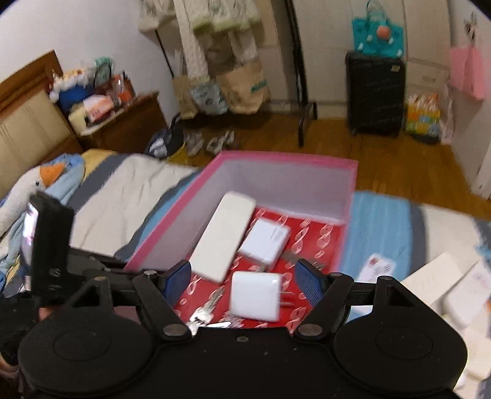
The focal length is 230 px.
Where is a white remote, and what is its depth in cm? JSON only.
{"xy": [214, 254], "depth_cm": 31.3}
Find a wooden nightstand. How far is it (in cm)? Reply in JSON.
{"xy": [126, 132], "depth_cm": 99.0}
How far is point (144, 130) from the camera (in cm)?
108.0
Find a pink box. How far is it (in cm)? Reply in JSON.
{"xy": [314, 187], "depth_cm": 31.9}
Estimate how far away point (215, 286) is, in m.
0.303
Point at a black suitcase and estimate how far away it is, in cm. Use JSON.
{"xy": [376, 79], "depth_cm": 96.9}
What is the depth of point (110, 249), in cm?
42.9
